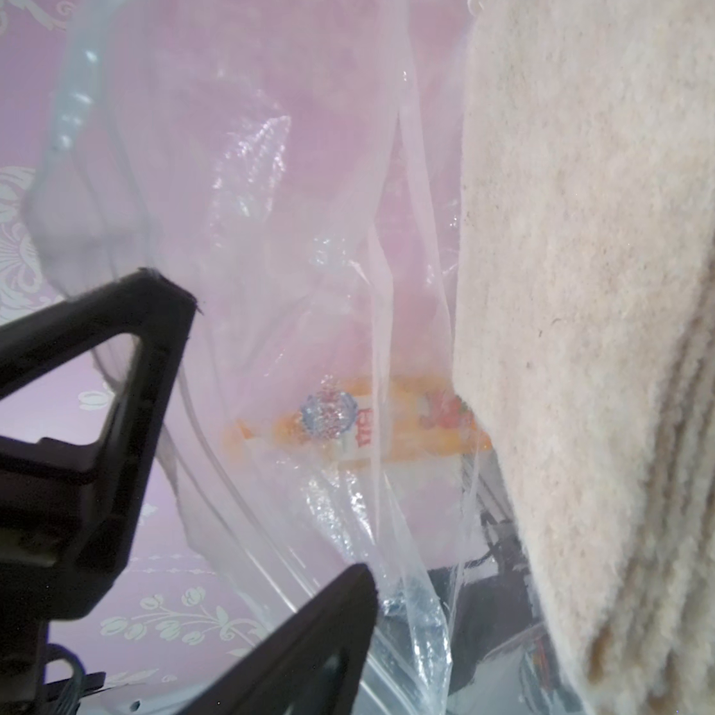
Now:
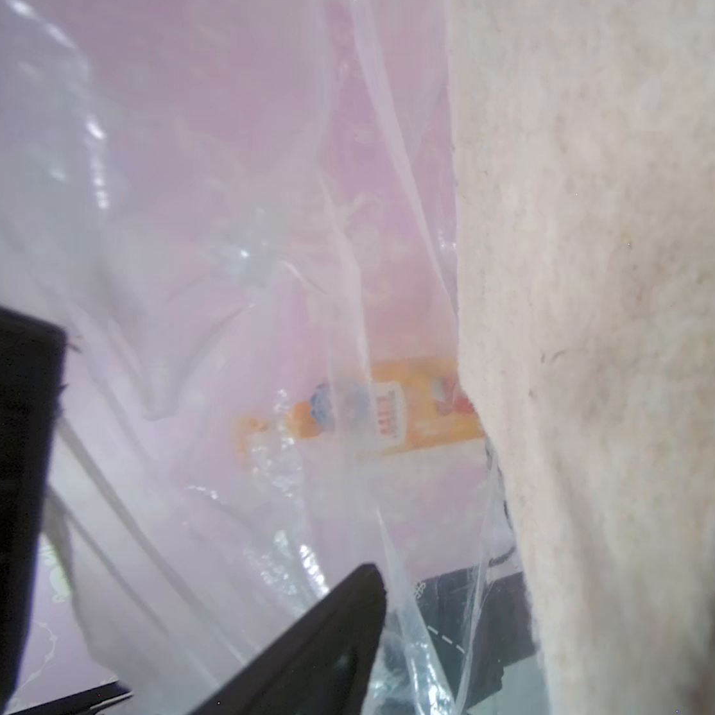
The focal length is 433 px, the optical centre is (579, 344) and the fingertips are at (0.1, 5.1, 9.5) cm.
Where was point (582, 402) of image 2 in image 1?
[571, 353]
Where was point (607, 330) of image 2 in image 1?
[589, 303]
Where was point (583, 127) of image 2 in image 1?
[576, 179]
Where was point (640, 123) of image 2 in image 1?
[613, 179]
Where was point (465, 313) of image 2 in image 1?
[463, 324]
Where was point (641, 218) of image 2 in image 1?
[612, 234]
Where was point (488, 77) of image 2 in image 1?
[504, 139]
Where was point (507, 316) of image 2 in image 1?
[511, 318]
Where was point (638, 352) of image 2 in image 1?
[609, 312]
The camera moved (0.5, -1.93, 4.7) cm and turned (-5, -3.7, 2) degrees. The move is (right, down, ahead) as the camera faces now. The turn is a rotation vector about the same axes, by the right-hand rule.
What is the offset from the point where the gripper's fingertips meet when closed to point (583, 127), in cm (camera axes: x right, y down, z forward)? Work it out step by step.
Same point in image 1: (576, 179)
Lens distortion: small, but non-square pixels can throw off triangulation
Depth ≈ 9.5 cm
Right of the camera ≈ 0.1 cm
Down from the camera ≈ -4.5 cm
From the fingertips = (right, down, depth) - fingertips = (0.1, -4.5, 9.5) - (0.1, 5.1, 9.5) = (0.0, -9.6, 0.0) cm
Would the fingertips close on that exact spot? no
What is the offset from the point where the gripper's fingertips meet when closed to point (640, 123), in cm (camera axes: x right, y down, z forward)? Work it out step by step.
Same point in image 1: (613, 179)
Lens distortion: small, but non-square pixels can throw off triangulation
Depth ≈ 7.6 cm
Right of the camera ≈ 1.1 cm
Down from the camera ≈ -3.6 cm
From the fingertips = (right, down, depth) - fingertips = (1.1, -3.6, 7.6) - (0.1, 5.1, 9.5) = (1.0, -8.7, -1.9) cm
Would the fingertips close on that exact spot? no
